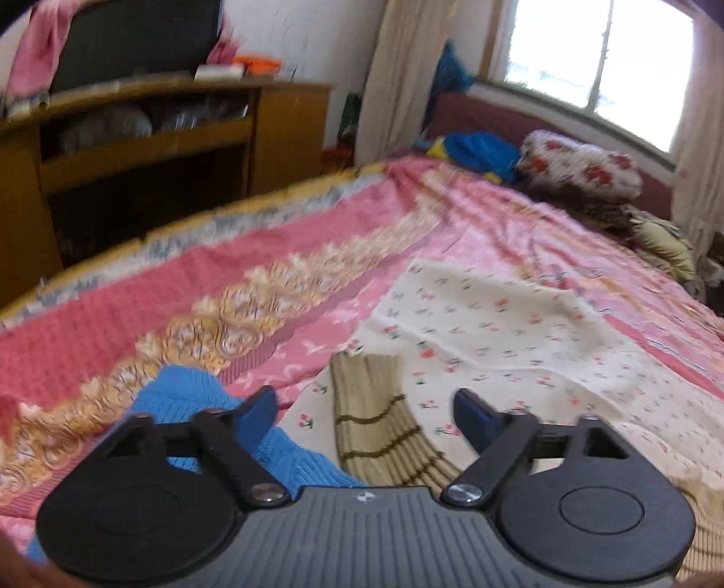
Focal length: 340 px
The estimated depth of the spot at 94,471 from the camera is 2.0 inches.
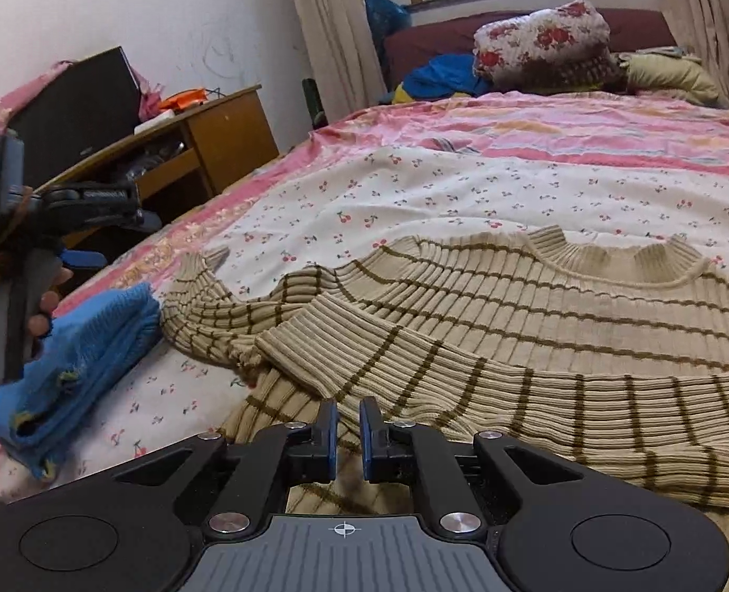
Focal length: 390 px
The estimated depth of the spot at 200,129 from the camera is 46.4 inches.
